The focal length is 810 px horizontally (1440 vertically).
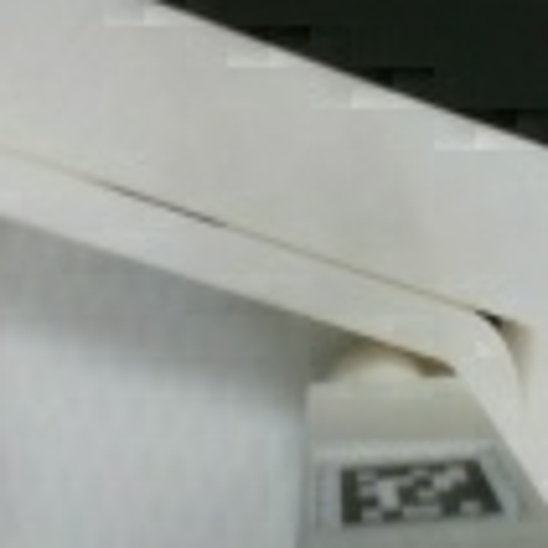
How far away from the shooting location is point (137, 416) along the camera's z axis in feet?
0.618

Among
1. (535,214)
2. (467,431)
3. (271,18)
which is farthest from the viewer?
(271,18)

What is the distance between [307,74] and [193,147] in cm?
2.3

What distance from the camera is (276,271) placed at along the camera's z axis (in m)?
0.160

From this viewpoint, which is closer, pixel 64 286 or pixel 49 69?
pixel 49 69

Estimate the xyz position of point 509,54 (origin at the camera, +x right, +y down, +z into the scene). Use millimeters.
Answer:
(54, -29, 183)

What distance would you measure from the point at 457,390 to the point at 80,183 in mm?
75

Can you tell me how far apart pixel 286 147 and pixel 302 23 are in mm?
31

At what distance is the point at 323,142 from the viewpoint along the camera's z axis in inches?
6.27

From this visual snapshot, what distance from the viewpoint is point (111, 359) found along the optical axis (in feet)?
0.617

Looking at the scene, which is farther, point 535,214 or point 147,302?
point 147,302

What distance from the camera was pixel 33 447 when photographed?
18.9cm

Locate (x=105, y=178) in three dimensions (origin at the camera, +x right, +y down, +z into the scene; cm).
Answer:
(-3.1, -1.0, 16.3)

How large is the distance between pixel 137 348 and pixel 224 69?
0.047m

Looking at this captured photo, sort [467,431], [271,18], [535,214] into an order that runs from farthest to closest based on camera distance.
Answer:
[271,18] > [535,214] > [467,431]

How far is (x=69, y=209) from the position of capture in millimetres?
162

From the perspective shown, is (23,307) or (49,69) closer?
(49,69)

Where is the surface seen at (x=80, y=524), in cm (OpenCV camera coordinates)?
(-4.3, 3.2, 19.0)

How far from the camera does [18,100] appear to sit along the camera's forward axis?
0.162m

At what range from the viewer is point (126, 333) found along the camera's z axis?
18.8 centimetres

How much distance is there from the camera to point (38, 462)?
0.189m
